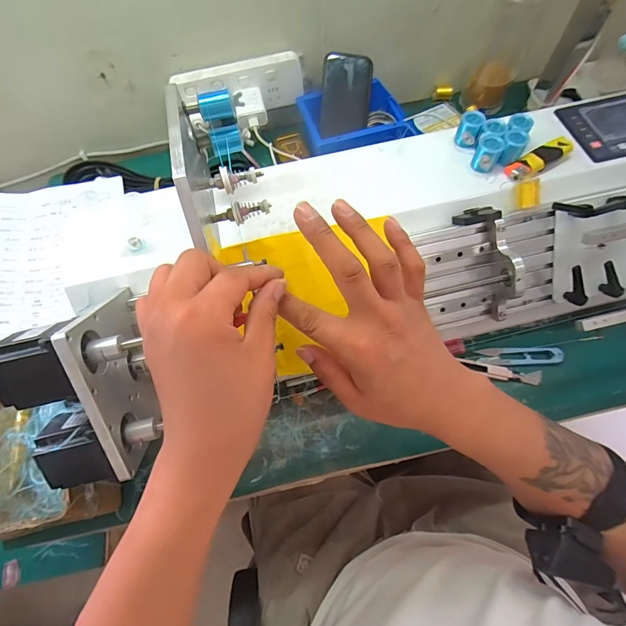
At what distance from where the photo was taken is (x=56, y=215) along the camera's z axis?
22.18 inches

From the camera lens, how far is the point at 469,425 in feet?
0.949

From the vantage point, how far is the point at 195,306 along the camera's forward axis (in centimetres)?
22.1

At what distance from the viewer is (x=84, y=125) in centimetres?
59.1

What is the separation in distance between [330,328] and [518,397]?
0.295 meters

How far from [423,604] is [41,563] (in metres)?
0.458

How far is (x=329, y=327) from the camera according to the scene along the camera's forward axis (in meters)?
0.278

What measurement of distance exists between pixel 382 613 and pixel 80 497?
0.293 m

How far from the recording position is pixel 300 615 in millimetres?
437

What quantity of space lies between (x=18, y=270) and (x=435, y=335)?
579 mm

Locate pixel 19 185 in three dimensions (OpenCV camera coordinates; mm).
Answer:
(-501, -218, 624)

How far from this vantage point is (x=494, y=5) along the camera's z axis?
20.64 inches

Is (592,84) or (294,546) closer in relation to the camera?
(294,546)

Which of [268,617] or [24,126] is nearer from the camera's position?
[268,617]

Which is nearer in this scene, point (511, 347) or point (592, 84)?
point (511, 347)

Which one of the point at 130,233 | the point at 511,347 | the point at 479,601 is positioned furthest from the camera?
the point at 511,347

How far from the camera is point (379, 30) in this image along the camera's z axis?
1.828 feet

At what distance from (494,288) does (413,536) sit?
0.330 meters

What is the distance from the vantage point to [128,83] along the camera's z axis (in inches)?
21.73

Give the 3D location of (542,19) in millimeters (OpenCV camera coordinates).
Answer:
(315, -403, 507)

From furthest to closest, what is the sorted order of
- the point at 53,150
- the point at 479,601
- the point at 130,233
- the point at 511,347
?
the point at 53,150
the point at 511,347
the point at 130,233
the point at 479,601

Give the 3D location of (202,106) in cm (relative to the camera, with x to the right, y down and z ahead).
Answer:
(-10.1, -18.8, 33.4)

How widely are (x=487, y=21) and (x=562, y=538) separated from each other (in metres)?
0.658
